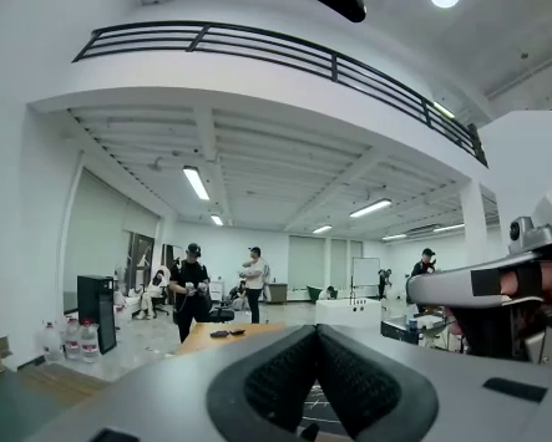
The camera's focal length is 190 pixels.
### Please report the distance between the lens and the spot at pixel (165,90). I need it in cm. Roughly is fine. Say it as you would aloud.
one hundred thirty-six centimetres

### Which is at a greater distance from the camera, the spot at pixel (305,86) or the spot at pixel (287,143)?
the spot at pixel (287,143)

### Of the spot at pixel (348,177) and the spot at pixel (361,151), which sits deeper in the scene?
the spot at pixel (348,177)

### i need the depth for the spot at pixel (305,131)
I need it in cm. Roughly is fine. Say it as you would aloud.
two hundred nineteen centimetres

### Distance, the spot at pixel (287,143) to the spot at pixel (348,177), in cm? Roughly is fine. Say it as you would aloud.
one hundred fourteen centimetres

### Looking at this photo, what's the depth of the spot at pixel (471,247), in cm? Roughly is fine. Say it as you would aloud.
one hundred eighty-three centimetres

